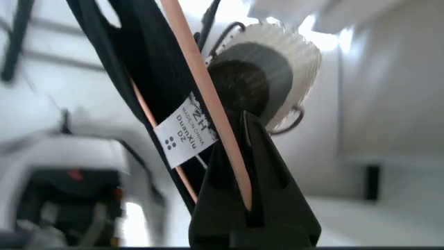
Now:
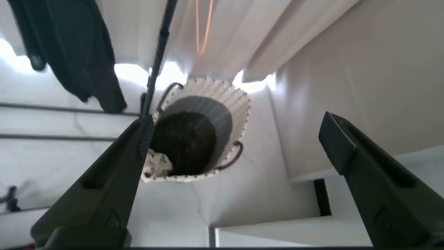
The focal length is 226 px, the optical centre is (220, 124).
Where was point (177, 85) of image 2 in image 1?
[239, 26]
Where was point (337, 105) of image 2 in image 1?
[433, 81]
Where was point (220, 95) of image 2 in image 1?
[285, 46]
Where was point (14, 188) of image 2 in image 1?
[67, 113]
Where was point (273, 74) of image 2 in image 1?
[350, 30]
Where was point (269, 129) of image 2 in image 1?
[329, 95]
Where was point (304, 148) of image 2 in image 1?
[369, 125]
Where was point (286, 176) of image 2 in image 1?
[336, 151]
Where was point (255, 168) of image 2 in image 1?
[304, 136]
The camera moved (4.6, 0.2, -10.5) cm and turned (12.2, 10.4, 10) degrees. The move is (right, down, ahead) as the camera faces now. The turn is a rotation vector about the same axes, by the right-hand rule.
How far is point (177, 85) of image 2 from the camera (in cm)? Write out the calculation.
Match in image 1: (239, 26)
Lens distortion: small
With the camera's turn undone = (239, 26) rotated by (-12.2, -10.4, -10) degrees = (186, 80)
Disparity in x = 186 - 177 = 9 px, too small to triangulate
Depth by eye ~ 80.6 cm
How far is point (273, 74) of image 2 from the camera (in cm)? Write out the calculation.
Match in image 1: (350, 30)
Lens distortion: small
With the camera's turn undone = (350, 30) rotated by (-12.2, -10.4, -10) degrees = (282, 73)
Disparity in x = 282 - 273 = 9 px, too small to triangulate
Depth by eye ~ 160.0 cm
